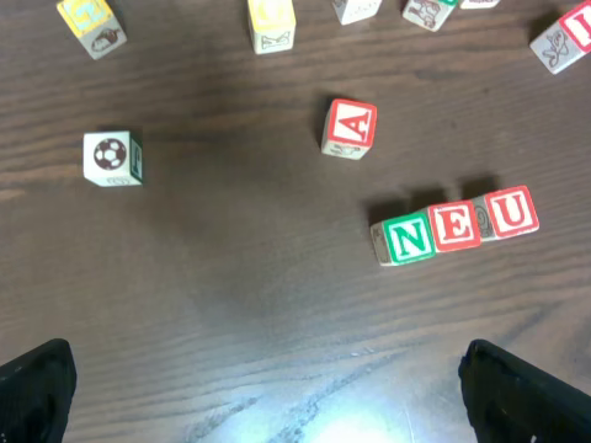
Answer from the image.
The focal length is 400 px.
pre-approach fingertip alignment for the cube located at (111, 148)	Left by 0.098 meters and up by 0.001 meters.
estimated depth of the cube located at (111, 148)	0.258 meters.
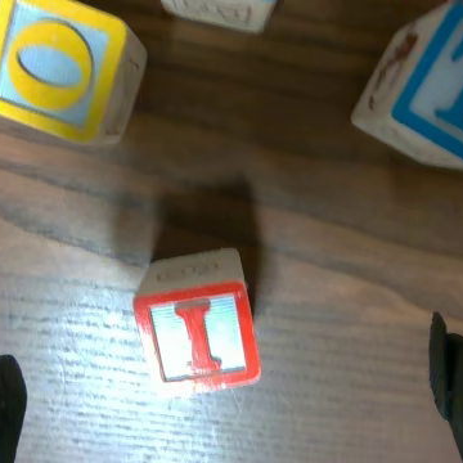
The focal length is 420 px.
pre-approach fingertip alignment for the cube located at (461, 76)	Right by 0.057 meters and up by 0.063 meters.
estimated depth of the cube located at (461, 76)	0.098 meters.
